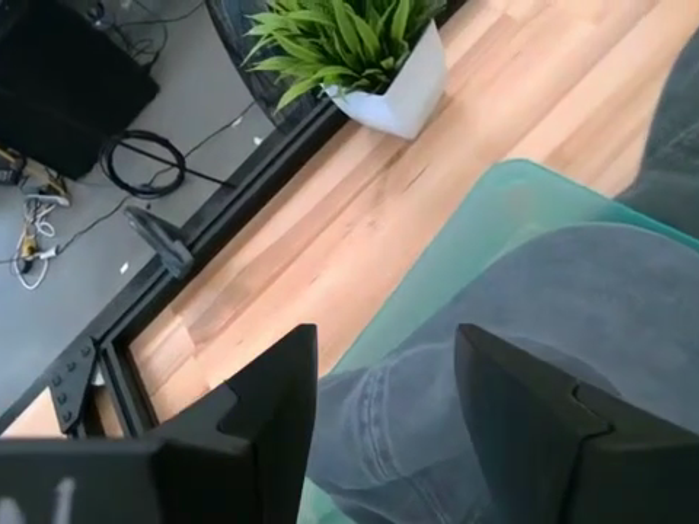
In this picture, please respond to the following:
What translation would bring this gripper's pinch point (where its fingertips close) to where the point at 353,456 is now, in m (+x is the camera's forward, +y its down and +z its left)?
(0.085, 0.061, 0.008)

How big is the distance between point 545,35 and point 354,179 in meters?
0.180

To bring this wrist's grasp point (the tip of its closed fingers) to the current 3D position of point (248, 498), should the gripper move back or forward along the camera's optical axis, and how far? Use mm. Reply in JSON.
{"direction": "back", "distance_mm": 53}

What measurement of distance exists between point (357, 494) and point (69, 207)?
88.59 inches

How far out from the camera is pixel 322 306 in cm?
36.0

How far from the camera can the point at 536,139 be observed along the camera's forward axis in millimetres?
329

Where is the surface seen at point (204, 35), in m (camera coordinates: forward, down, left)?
(2.003, -0.965, 0.618)

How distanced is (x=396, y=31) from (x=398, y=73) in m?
0.031

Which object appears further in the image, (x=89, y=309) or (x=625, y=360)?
(x=89, y=309)

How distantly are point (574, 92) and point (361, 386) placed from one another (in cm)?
25.9

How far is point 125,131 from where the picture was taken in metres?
1.909

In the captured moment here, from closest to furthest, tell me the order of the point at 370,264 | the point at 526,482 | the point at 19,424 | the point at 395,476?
the point at 526,482
the point at 395,476
the point at 370,264
the point at 19,424

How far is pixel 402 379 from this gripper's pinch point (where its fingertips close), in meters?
0.098

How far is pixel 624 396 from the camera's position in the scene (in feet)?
0.619

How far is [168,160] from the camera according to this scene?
5.938 ft

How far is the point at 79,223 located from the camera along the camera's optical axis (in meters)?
1.982

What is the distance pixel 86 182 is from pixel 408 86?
2.123 metres

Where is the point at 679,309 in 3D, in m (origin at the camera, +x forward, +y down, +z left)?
(0.199, 0.020, -0.140)

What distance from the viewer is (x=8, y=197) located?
2.328 metres

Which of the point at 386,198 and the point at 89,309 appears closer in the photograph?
the point at 386,198

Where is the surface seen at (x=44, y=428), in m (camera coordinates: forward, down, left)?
(0.439, 0.158, 0.289)

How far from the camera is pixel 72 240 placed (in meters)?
1.969

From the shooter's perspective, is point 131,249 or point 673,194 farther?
point 131,249

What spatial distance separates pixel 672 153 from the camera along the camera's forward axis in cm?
24.9

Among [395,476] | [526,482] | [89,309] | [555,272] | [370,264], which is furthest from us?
[89,309]

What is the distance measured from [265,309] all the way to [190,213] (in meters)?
1.407

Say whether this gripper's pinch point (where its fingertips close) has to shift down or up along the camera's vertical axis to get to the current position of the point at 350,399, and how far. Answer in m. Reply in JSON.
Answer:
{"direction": "down", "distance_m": 0.041}
